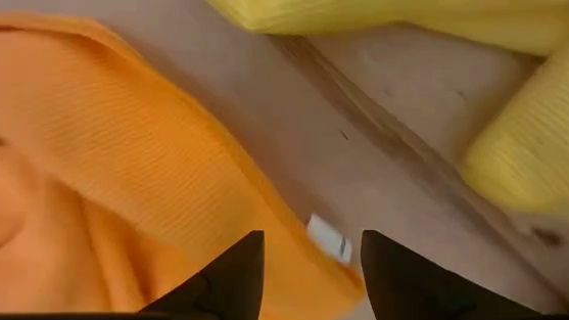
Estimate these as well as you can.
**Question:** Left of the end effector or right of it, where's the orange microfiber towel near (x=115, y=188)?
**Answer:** left

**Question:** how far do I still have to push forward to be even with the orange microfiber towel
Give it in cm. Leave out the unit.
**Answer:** 2.5

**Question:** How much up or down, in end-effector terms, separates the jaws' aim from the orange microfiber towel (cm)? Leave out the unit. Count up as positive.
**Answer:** 0.9

